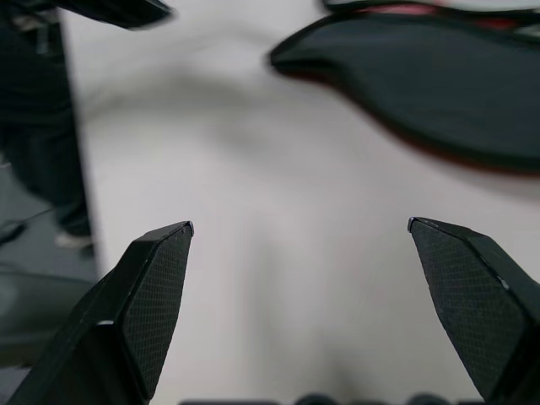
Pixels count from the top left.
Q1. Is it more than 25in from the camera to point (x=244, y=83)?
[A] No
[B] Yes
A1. [A]

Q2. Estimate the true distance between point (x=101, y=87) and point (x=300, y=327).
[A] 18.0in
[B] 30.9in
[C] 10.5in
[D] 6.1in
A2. [C]

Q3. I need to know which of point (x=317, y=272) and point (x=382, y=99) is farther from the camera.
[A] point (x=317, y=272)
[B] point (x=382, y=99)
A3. [B]

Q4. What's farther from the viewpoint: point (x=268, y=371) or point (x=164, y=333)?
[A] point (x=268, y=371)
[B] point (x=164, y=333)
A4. [A]

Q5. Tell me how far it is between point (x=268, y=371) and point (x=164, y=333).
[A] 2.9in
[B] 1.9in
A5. [A]

